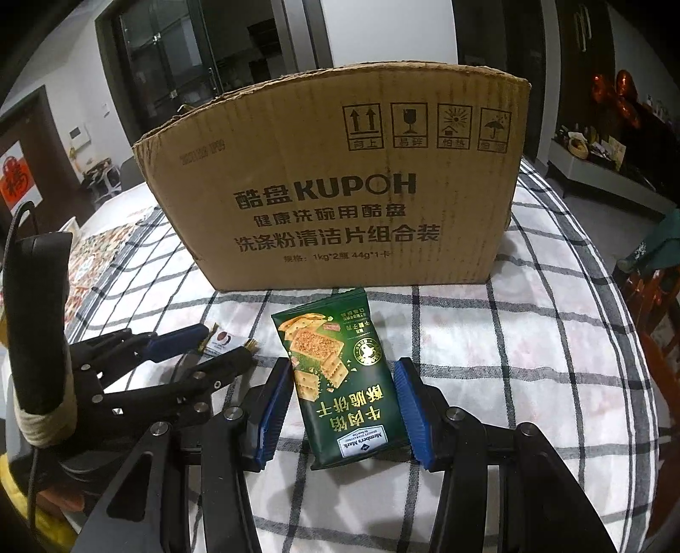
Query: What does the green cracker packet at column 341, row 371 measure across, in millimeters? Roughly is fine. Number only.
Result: 43
